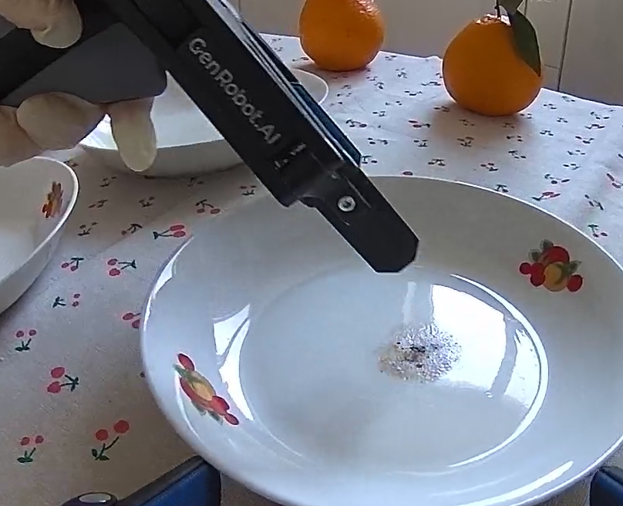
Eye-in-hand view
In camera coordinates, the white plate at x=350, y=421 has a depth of 17.9 cm.
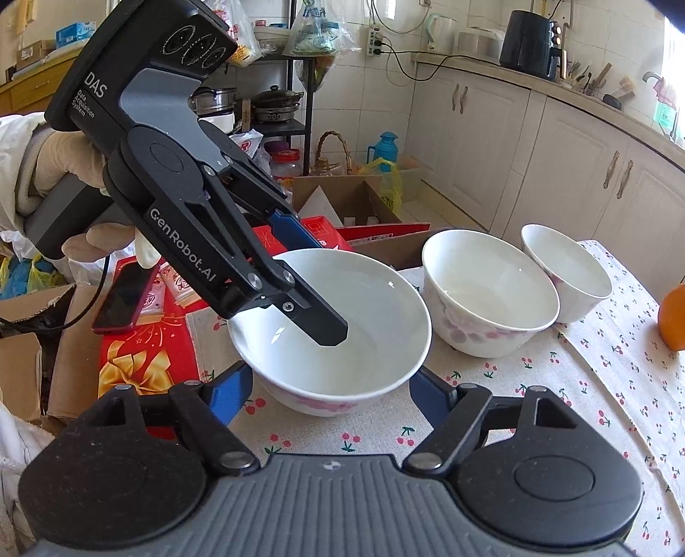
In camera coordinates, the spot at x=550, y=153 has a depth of 88.5 cm.
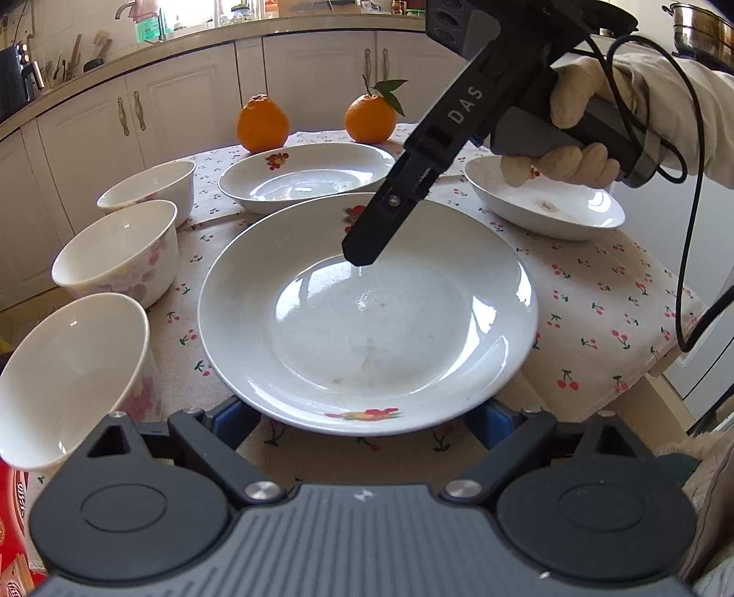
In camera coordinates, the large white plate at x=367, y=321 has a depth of 18.2 cm.
